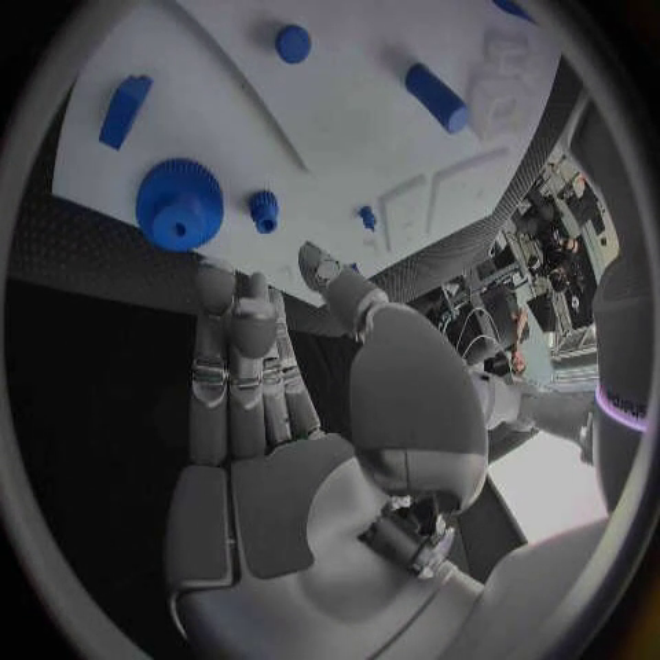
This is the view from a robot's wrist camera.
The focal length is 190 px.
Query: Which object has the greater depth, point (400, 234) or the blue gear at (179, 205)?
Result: Point (400, 234).
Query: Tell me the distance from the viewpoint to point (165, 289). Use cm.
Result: 16.3 centimetres.
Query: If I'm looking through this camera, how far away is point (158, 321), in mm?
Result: 190 millimetres.
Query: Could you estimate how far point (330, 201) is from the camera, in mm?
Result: 154 millimetres.
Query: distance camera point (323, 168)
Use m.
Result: 0.114 metres.
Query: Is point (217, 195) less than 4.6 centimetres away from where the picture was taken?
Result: No.
